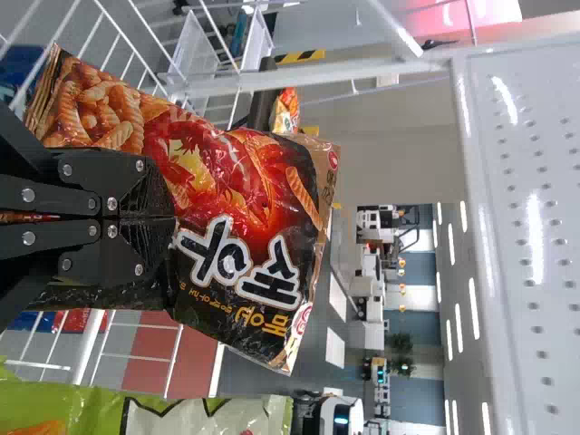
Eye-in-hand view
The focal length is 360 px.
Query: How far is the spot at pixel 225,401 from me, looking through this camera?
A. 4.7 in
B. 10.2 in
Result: B
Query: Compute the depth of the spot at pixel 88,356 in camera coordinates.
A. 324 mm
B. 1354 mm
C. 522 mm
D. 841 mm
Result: A
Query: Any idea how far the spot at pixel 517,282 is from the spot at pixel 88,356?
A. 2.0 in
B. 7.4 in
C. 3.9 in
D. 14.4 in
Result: D
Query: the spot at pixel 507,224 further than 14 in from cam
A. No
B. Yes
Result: A
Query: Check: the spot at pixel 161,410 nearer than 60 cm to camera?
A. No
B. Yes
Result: B
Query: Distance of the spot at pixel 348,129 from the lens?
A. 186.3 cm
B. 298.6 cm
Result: A
